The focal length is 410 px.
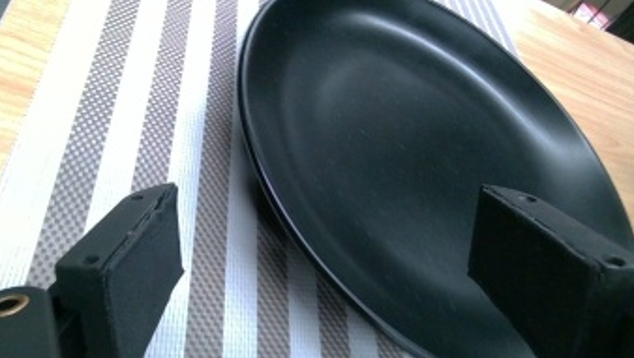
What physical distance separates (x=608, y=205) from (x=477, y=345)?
0.125 metres

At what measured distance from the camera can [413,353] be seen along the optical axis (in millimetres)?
120

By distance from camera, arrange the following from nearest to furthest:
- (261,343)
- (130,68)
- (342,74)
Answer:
(261,343) < (130,68) < (342,74)

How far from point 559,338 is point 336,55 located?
6.62 inches

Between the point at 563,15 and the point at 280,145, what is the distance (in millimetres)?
411

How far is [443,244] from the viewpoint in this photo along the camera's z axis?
183 millimetres

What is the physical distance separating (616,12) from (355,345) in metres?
2.082

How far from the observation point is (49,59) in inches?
5.58

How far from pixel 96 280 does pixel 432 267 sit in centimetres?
14.1

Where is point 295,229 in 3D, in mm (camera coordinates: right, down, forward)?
(-6, 14, 114)

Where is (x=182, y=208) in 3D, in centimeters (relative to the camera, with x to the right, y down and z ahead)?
(-4.6, 1.0, 13.7)

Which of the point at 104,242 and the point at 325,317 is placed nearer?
the point at 104,242

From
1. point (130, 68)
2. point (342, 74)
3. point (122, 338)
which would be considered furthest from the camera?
point (342, 74)

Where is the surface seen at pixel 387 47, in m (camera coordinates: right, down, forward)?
(0.039, -0.074, 0.233)

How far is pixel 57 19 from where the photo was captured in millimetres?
151

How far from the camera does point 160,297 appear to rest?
83 mm

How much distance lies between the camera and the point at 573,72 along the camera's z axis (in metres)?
0.367

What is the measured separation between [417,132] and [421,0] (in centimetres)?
8.0

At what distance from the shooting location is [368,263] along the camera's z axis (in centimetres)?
15.7

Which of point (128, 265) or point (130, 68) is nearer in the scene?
point (128, 265)

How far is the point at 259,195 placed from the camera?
155 mm

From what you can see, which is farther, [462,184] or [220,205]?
[462,184]

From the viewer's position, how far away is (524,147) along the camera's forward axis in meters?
0.246
